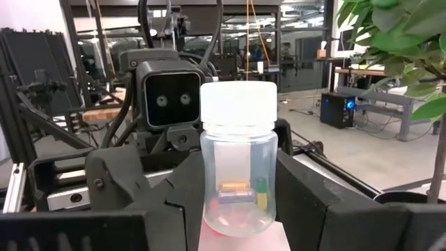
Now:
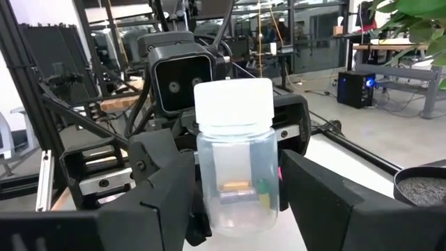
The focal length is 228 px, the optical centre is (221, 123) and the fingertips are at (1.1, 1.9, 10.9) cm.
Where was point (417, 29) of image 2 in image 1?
[391, 63]
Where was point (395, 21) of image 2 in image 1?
[372, 54]
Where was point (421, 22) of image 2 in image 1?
[395, 57]
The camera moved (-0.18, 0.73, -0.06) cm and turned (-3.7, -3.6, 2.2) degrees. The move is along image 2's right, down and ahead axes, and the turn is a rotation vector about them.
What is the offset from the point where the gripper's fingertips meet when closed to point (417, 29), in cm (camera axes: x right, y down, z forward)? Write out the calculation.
Same point in image 1: (391, 63)
Lens distortion: small
Without the rotation = (391, 63) rotated by (3.7, 3.6, -2.2) degrees = (415, 36)
Shift in y = 36 - 29 = 7 px, too small to triangulate
Depth by eye ≈ 22.4 cm
Right of the camera ≈ 19.5 cm
Down from the camera ≈ -9.3 cm
Offset = (right, down, depth) - fingertips = (19.5, -9.3, 22.4) - (1.1, 1.9, 10.9) = (18.4, -11.2, 11.5) cm
Is that point where the fingertips would close? no
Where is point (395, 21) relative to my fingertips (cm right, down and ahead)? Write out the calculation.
Same point in image 1: (372, 54)
Lens distortion: small
Without the rotation = (372, 54) rotated by (3.7, 3.6, -2.2) degrees = (394, 27)
Shift in y = 27 - 21 = 6 px, too small to triangulate
Depth by eye ≈ 21.5 cm
Right of the camera ≈ 16.7 cm
Down from the camera ≈ -9.7 cm
Offset = (right, down, depth) - fingertips = (16.7, -9.7, 21.5) - (1.1, 1.9, 10.9) = (15.6, -11.6, 10.6) cm
Is that point where the fingertips would close? no
